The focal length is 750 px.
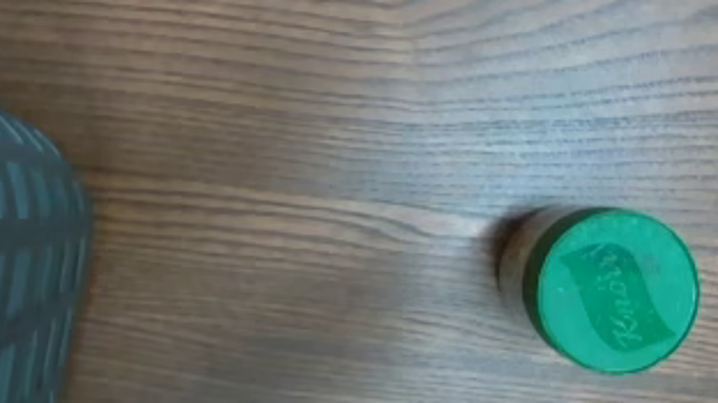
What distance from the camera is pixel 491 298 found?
370 millimetres

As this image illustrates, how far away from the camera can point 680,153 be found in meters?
0.369

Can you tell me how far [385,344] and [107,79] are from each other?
7.37 inches

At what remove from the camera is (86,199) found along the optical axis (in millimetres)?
362

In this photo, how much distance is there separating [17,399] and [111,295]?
94 mm

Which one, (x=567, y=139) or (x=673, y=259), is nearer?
(x=673, y=259)

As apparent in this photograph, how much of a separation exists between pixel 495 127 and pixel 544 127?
24 mm

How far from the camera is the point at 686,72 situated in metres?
0.369

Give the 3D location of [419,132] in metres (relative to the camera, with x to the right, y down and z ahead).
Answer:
(0.031, -0.034, 0.370)

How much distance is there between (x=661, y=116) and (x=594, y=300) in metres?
0.131

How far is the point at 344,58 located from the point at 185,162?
92 millimetres

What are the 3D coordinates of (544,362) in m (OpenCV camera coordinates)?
(0.094, 0.081, 0.370)

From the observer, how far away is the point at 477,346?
14.59 inches

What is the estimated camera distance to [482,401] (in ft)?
1.216

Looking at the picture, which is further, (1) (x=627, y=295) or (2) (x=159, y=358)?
(2) (x=159, y=358)

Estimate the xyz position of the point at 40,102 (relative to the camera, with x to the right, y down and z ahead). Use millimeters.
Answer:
(-153, -47, 372)

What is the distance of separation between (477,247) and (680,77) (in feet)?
0.437

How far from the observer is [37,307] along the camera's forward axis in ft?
0.944

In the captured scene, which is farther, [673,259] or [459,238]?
[459,238]

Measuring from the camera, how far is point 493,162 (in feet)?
1.213

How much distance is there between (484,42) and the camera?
37.0 cm
